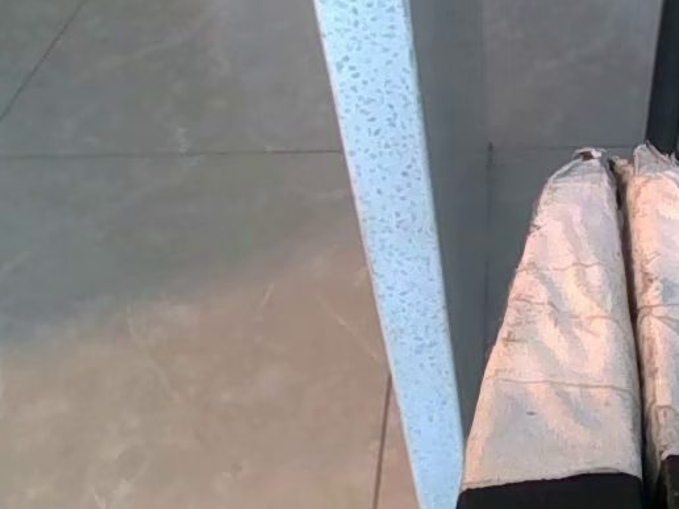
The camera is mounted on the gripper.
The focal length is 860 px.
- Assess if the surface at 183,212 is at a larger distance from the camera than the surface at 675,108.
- yes
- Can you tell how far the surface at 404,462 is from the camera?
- 0.864 m
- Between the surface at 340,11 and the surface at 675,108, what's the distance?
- 0.610 m
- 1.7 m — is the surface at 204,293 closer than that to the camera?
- yes
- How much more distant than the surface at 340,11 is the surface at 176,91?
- 1.026 m
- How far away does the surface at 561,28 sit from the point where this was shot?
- 1.360 m
